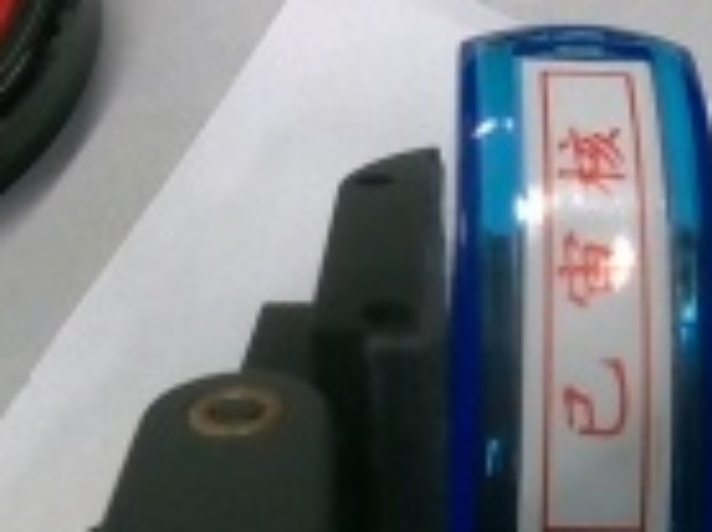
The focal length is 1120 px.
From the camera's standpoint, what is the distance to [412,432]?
87mm

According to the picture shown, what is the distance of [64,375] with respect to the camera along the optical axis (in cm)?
13.2

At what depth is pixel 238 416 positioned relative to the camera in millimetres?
82

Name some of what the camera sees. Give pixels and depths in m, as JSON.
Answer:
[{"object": "blue stamp", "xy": [591, 294], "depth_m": 0.092}]

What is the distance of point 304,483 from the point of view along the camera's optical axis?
0.236 ft

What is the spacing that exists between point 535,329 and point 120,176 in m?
0.069

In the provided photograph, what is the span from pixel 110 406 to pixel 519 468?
5.7 cm

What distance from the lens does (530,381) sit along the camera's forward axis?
91mm

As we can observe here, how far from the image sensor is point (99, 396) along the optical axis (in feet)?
0.430

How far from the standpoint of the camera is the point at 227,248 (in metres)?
0.139

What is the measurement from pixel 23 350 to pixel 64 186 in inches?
0.85

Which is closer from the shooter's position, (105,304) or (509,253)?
(509,253)

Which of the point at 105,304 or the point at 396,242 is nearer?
the point at 396,242

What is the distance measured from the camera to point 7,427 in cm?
13.0

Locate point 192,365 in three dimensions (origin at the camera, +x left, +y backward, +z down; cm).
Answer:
(1.9, -13.2, 1.2)

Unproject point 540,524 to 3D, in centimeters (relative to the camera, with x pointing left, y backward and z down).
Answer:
(-1.5, -9.0, 2.2)

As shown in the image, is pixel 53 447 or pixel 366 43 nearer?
pixel 53 447

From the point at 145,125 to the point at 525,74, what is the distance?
6.0cm
